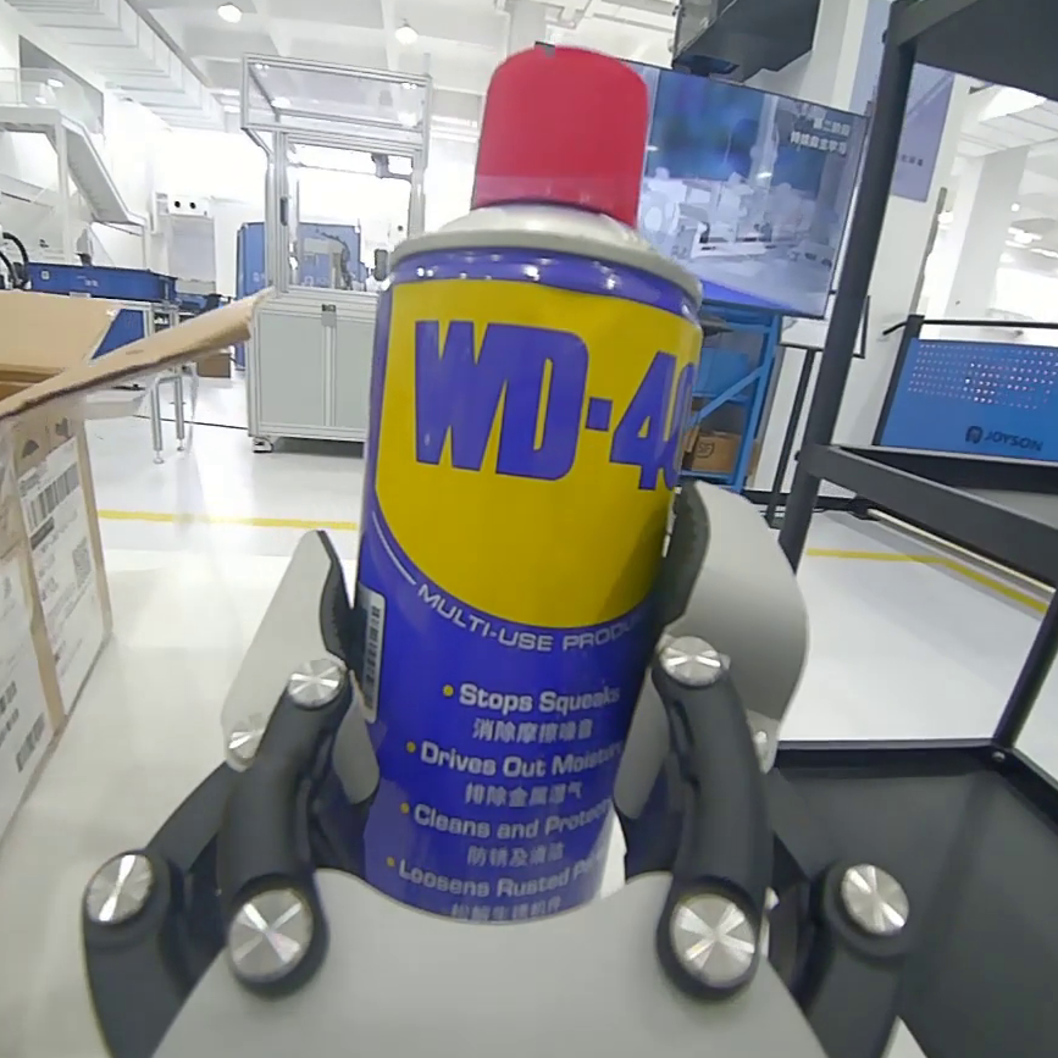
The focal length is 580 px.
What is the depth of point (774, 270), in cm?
291.8
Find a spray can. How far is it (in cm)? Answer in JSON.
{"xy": [538, 341], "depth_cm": 8.3}
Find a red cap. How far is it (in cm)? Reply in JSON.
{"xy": [565, 121], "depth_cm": 9.1}
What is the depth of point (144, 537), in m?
2.116
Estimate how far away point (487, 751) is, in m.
0.096
